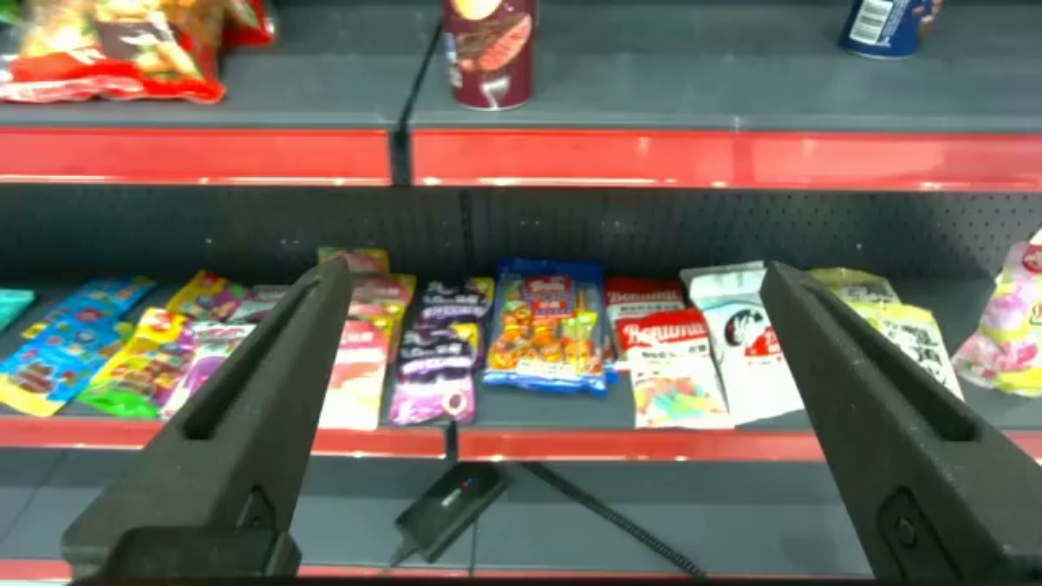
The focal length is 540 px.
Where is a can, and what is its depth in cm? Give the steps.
Pixel: (497, 80)
Endpoints: (446, 55), (533, 55)
Apparent size = 533 - 446 = 87 px
Real size ~ 6.3 cm
Depth = focal length * real size / apparent size = 540 * 6.3 / 87 = 39.1 cm
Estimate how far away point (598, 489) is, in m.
1.032
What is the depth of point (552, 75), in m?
0.453
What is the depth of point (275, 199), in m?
0.802
